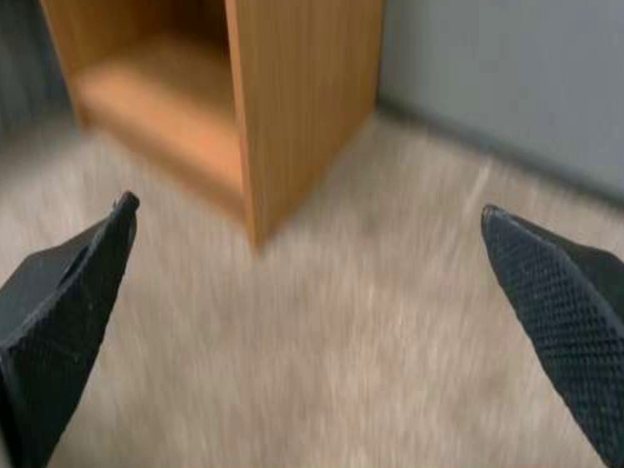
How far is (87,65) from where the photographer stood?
2.043 feet

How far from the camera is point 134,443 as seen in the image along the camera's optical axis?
0.33 metres

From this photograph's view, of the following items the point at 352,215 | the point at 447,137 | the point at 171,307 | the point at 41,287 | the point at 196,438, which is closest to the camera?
the point at 41,287

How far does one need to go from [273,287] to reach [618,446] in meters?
0.36

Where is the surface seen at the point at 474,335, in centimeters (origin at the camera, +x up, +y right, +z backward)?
(-7.2, 15.3, -39.5)

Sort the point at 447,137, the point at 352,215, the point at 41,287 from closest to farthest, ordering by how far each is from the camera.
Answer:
the point at 41,287
the point at 352,215
the point at 447,137

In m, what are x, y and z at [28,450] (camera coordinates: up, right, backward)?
(-0.031, -0.054, -0.072)

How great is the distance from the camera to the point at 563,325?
0.09 m

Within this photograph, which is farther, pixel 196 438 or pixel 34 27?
pixel 34 27

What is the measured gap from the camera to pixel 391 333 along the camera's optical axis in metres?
0.40

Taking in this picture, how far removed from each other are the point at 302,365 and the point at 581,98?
1.356 ft

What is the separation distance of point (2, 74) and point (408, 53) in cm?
66.2

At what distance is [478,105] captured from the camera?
0.58 meters

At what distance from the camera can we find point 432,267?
446 millimetres

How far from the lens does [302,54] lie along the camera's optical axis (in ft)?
1.49

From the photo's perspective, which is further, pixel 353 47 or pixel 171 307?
pixel 353 47

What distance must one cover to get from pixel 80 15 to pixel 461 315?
624 millimetres

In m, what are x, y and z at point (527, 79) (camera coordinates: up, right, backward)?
(0.147, 0.272, -0.528)

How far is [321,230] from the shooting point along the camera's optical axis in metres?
0.48

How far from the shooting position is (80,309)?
0.282 feet

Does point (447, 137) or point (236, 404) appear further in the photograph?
point (447, 137)

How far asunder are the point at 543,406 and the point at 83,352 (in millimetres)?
373

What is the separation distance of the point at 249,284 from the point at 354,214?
147 millimetres
